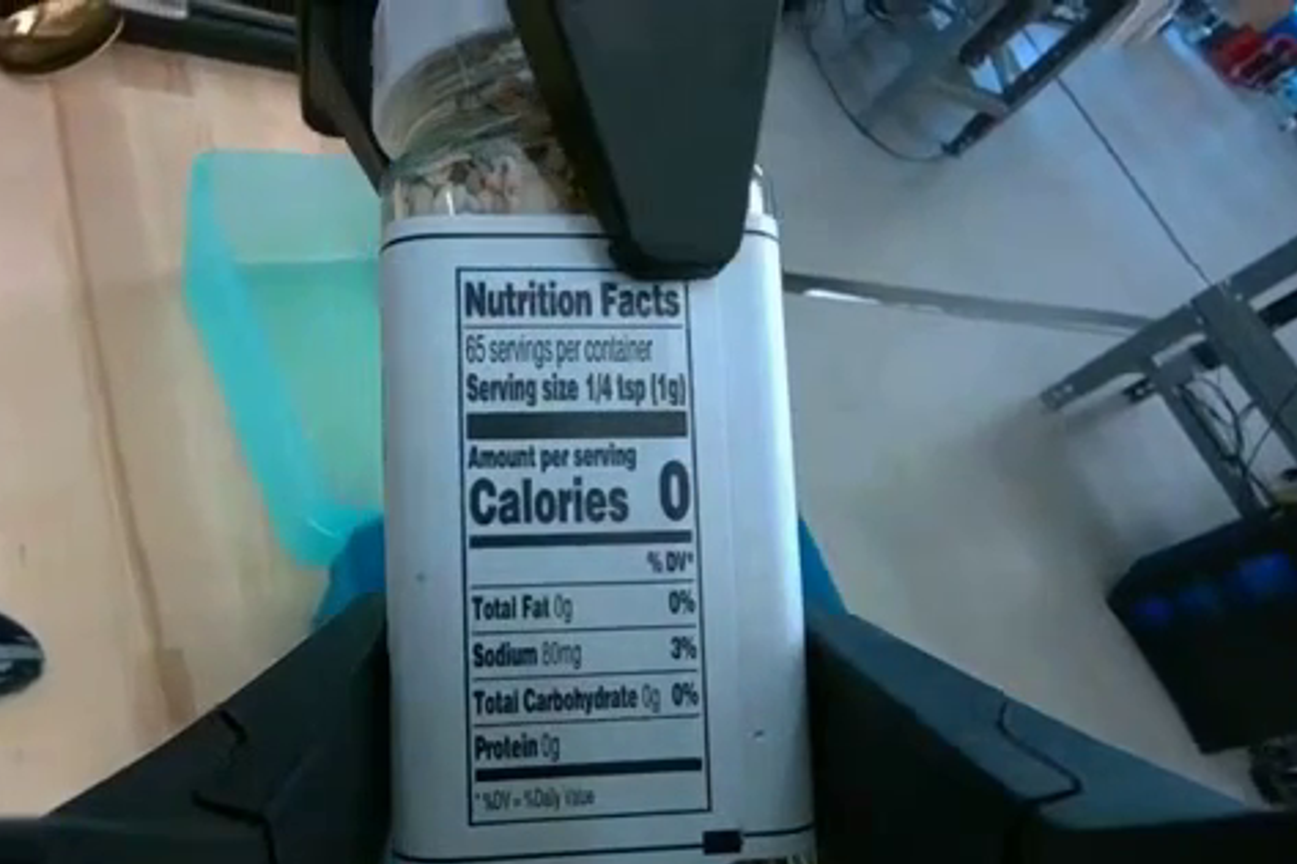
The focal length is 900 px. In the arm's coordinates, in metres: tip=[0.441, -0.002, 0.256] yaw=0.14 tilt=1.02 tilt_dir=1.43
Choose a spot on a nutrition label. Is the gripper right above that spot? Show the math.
Nutrition label: pixel (582, 552)
Where the gripper would land: (603, 641)
Error right in the image ≈ -0.013 m
Error up in the image ≈ -0.002 m
Image right, in the arm's axes = (cos(yaw), sin(yaw)) = (cos(0.14), sin(0.14)) = (0.990, 0.140)
Image up, in the arm's axes = (-sin(yaw), cos(yaw)) = (-0.140, 0.990)
Move = error right · image right + error up · image up = -0.013 · (0.990, 0.140) + (-0.002) · (-0.140, 0.990) = (-0.013, -0.004) m
New position = tip + move = (0.441, -0.002) + (-0.013, -0.004) = (0.428, -0.006) m
Distance to move = √((-0.013)² + (-0.004)²) = 0.014 m
Lined up (within 0.02 m)? 0.014 < 0.02, so yes
